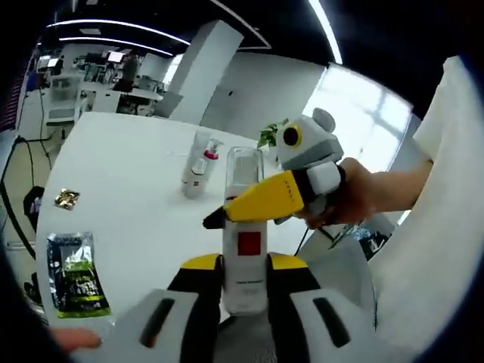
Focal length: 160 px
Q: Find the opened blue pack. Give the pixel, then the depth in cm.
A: No opened blue pack in view, so I can't say.
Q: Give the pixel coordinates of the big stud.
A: This image doesn't seem to have a big stud in it.
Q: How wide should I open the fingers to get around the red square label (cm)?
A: About 1.5 centimeters
